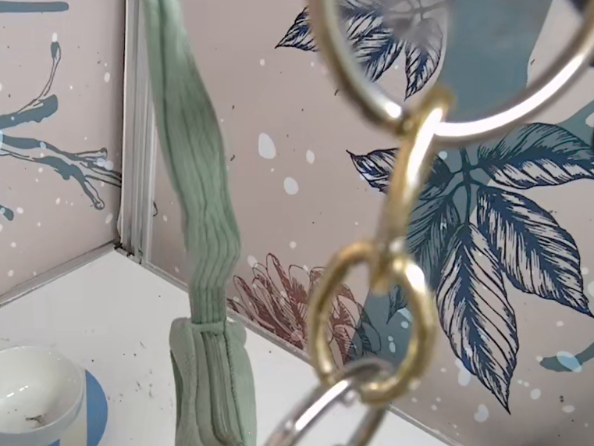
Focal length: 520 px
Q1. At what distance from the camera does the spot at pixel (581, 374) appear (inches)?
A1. About 25.3 in

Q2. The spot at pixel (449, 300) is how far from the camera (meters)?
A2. About 0.696 m

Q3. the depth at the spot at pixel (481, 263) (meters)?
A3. About 0.664 m

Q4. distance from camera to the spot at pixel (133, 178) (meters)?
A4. About 0.892 m

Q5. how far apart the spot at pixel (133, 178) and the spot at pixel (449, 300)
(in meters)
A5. About 0.540 m

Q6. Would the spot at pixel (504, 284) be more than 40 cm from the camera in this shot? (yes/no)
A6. Yes

